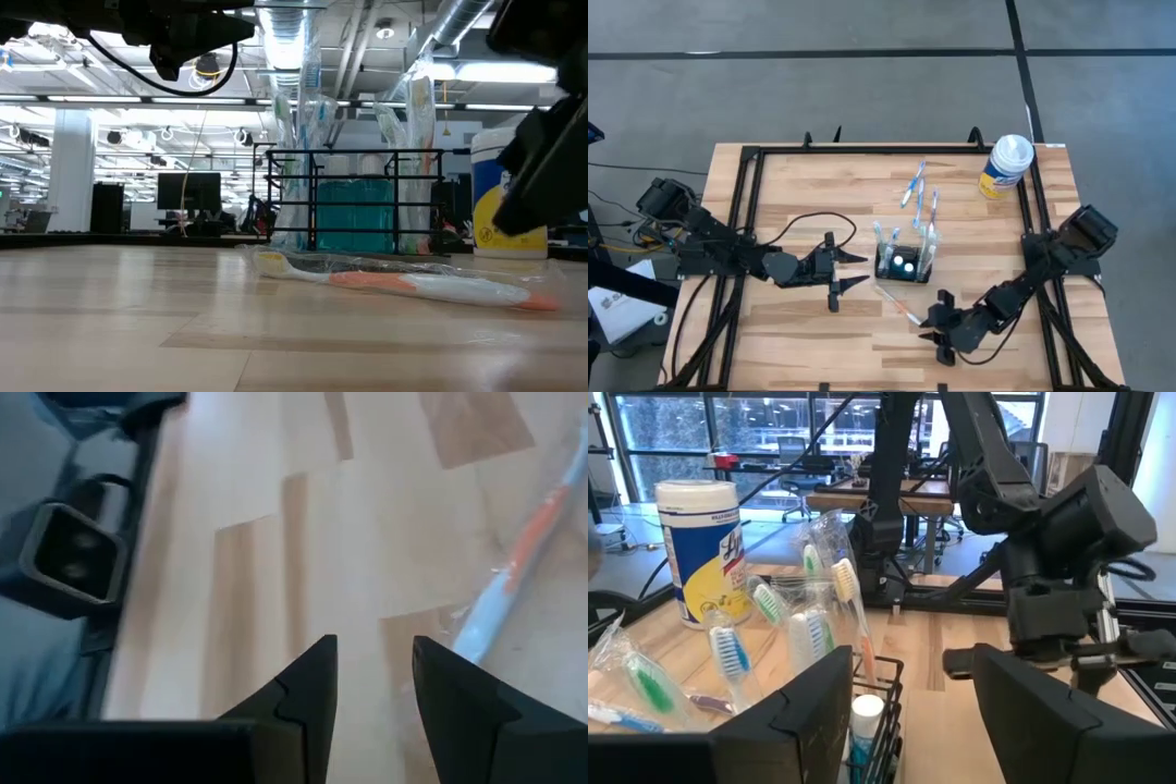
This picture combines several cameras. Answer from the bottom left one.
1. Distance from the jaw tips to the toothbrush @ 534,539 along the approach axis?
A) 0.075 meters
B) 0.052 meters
B
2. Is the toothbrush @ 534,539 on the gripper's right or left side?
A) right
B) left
A
